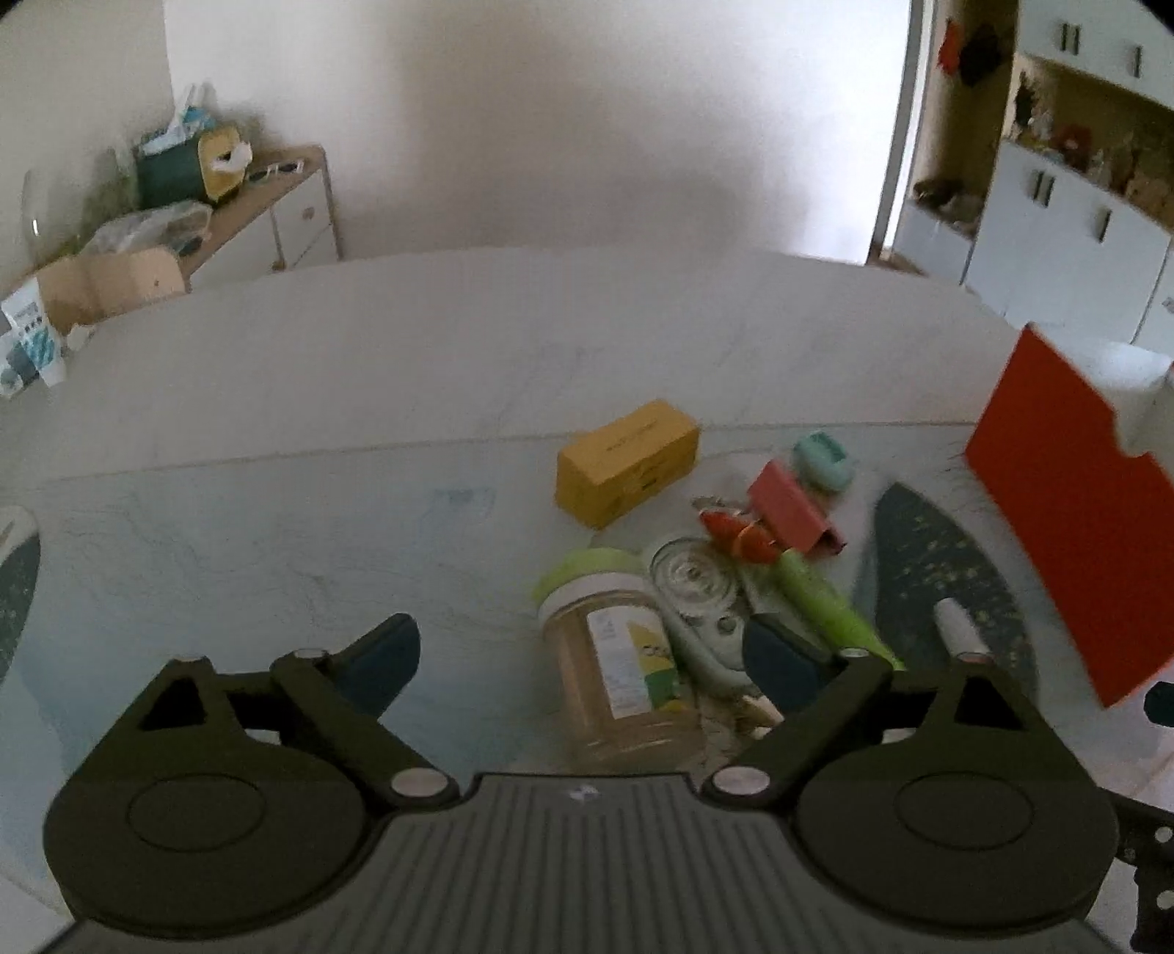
How wide is the yellow box located at (625, 461) from the gripper's point of view, in m? 0.040 metres.
Looking at this picture, how long is the yellow box located at (625, 461), in m? 0.078 metres.
How far from the camera would you say the yellow box located at (625, 461) is, in m? 0.247 metres.
